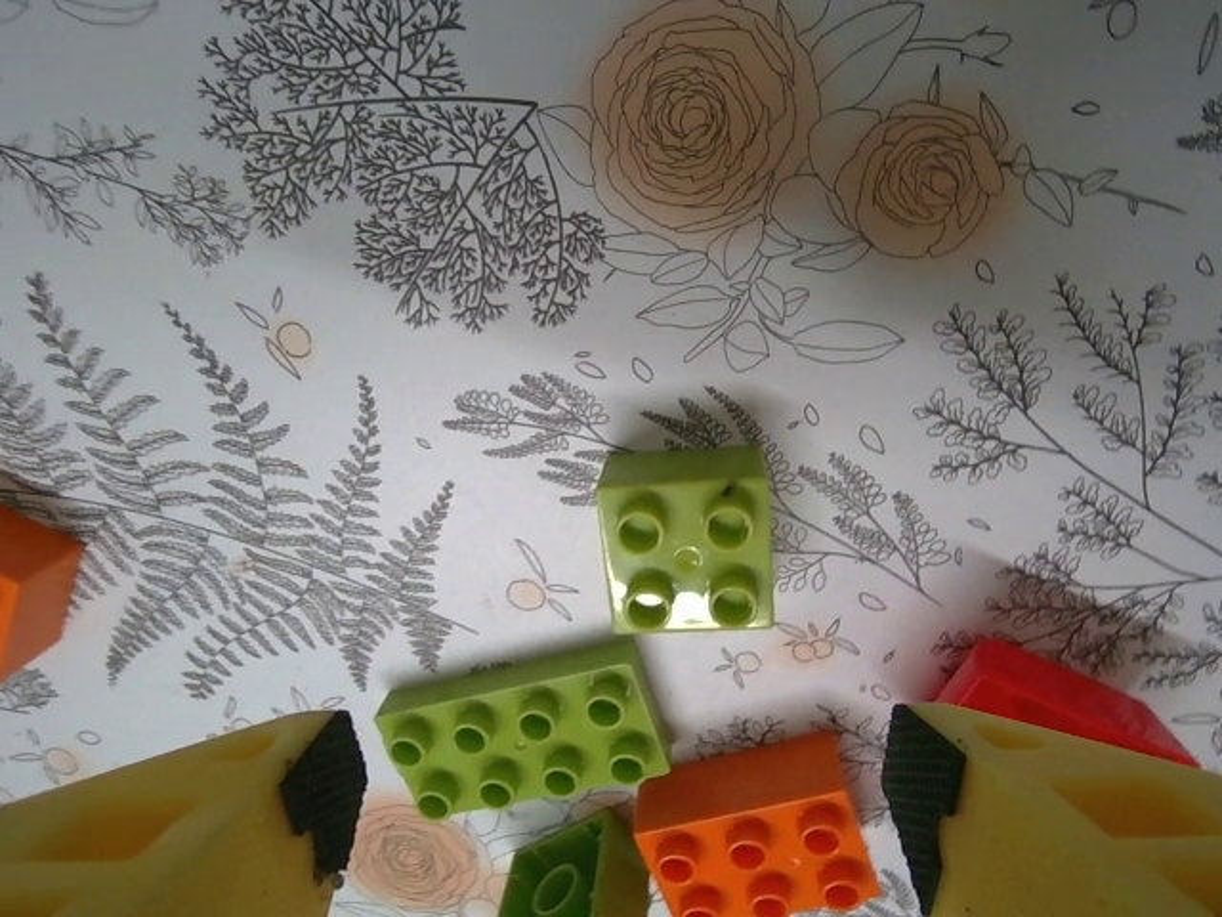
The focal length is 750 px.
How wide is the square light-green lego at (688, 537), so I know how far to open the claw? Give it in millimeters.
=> 32 mm
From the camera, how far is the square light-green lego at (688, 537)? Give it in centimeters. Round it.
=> 14 cm
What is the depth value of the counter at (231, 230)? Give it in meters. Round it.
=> 0.15 m
